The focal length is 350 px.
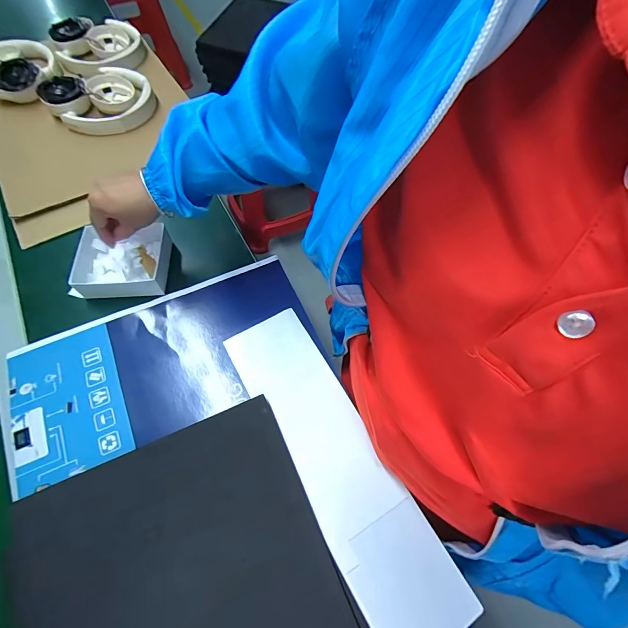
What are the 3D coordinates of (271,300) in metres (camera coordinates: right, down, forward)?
(-0.057, -0.018, 0.467)

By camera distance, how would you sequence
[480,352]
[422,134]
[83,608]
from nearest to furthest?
[422,134], [480,352], [83,608]

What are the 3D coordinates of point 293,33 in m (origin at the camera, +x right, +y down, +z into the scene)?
(-0.017, -0.234, 0.292)

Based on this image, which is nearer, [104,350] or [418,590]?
[418,590]

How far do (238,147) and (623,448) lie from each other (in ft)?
1.098

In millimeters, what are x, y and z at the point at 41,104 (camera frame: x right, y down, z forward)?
(-459, -353, 590)

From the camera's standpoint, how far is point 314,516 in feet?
1.145

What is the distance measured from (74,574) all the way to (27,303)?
321 millimetres

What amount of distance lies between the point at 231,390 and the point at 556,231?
0.355 meters

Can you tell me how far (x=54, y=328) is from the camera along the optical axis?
16.95 inches

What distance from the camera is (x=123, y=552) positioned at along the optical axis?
319 mm

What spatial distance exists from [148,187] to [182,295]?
0.150 m

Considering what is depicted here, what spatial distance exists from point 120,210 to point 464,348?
36.9 cm

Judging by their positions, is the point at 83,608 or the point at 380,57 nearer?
the point at 380,57

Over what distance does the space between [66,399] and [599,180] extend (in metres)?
0.490

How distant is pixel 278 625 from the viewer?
0.299 m

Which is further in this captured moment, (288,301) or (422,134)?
(288,301)

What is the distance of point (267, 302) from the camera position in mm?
467

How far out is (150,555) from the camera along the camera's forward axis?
0.319m

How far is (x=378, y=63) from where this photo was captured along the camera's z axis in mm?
165

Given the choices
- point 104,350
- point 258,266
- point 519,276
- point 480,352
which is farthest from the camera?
point 258,266

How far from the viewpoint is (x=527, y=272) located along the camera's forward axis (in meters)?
0.147

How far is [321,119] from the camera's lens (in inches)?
9.38
